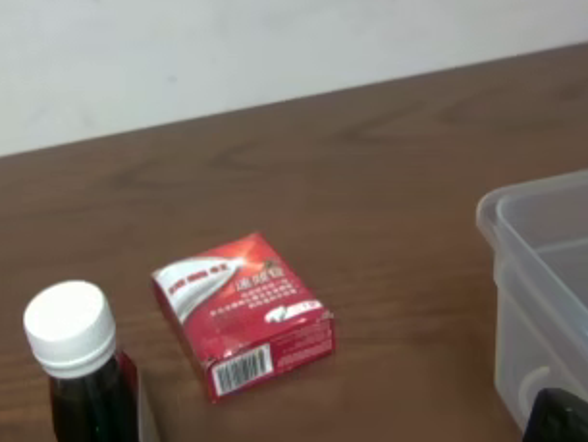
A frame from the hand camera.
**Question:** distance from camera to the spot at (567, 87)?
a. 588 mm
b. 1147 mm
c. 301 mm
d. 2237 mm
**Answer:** a. 588 mm

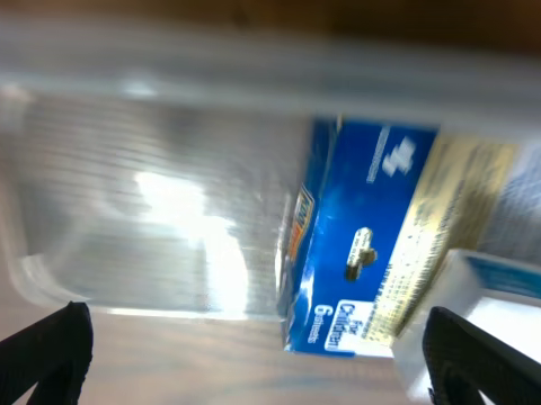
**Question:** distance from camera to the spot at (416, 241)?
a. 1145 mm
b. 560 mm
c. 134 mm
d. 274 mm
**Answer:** c. 134 mm

